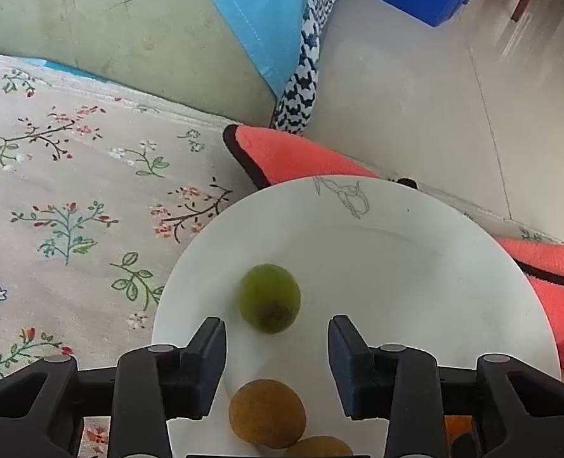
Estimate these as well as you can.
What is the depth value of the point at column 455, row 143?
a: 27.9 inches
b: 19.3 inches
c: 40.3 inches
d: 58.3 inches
c
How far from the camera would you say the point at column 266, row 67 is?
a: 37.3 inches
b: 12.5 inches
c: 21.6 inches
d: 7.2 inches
b
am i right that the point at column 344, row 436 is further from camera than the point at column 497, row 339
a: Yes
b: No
b
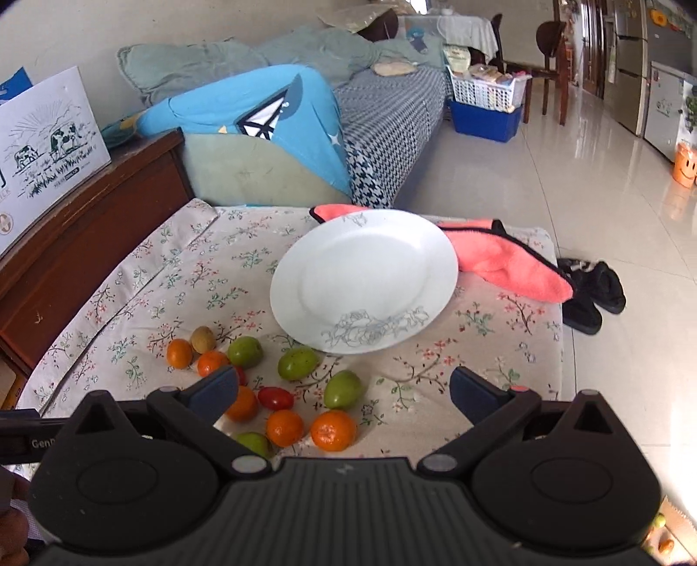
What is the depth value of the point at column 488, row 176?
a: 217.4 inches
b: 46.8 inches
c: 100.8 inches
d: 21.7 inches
b
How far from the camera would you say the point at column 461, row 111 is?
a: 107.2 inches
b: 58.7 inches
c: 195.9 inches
b
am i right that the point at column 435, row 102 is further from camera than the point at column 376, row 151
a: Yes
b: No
a
